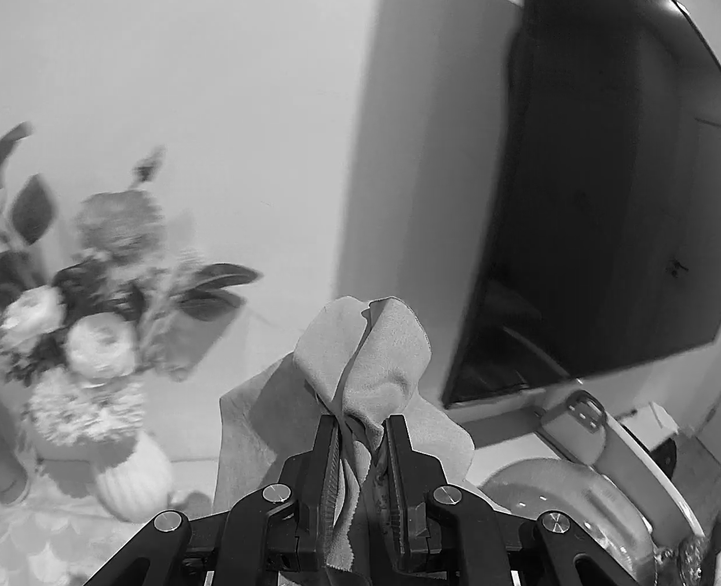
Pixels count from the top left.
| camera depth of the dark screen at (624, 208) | 28 centimetres |
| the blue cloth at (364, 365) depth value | 10 centimetres |
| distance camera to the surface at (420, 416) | 12 centimetres |
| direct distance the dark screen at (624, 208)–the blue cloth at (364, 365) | 33 centimetres |
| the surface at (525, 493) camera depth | 36 centimetres |
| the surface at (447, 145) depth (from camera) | 31 centimetres |
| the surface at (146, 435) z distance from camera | 28 centimetres |
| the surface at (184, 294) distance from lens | 28 centimetres |
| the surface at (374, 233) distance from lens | 33 centimetres |
